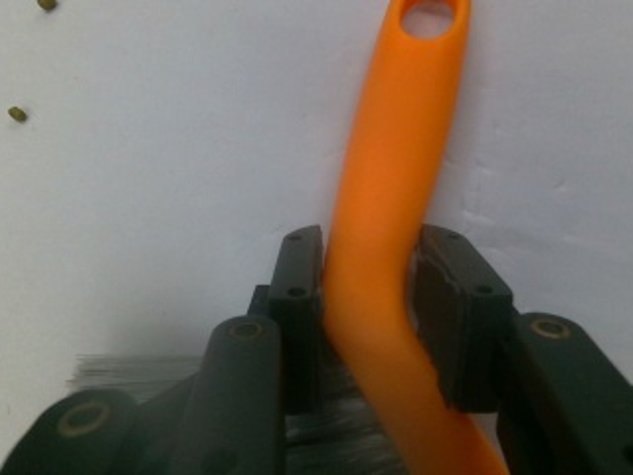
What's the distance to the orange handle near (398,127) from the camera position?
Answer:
89 mm
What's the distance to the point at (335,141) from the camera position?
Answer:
120 mm
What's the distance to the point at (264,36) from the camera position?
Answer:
132 mm
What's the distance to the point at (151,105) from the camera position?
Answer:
131 mm
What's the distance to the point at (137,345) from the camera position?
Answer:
112 mm
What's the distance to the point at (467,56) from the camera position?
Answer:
121 mm
